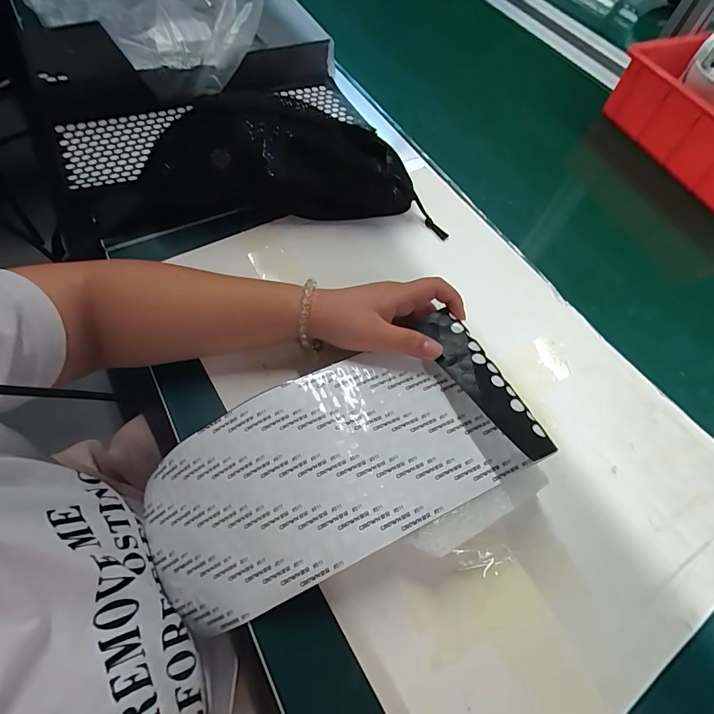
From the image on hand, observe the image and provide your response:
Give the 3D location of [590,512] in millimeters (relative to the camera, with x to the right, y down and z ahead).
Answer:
(186, 124, 312)

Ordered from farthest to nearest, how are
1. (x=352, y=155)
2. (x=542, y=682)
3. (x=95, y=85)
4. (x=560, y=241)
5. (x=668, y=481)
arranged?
(x=560, y=241)
(x=95, y=85)
(x=352, y=155)
(x=668, y=481)
(x=542, y=682)

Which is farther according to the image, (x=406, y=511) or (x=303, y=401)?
(x=303, y=401)

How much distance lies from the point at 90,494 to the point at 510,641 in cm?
30.9

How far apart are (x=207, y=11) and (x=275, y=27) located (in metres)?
0.10

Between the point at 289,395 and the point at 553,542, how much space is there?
0.23m

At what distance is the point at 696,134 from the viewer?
489mm

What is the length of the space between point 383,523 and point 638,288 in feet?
2.17

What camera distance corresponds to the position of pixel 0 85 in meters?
1.05

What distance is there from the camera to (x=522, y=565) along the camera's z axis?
0.29m

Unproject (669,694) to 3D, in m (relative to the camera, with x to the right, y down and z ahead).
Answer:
(0.206, 0.222, 0.259)

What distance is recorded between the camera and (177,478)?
1.001 ft

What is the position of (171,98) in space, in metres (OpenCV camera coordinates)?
(-0.224, -0.312, 0.474)

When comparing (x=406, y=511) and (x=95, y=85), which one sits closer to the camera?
(x=406, y=511)

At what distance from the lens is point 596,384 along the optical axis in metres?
0.37

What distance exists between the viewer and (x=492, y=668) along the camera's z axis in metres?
0.26

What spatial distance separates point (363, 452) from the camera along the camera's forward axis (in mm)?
279

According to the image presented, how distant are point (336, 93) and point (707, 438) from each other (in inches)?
22.63

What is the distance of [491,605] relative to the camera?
27.8cm

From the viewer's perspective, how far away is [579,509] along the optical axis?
1.025 feet

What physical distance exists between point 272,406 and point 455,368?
0.457 ft

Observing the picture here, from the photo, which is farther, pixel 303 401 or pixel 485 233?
pixel 485 233

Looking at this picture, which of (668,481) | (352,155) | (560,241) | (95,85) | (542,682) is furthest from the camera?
(560,241)
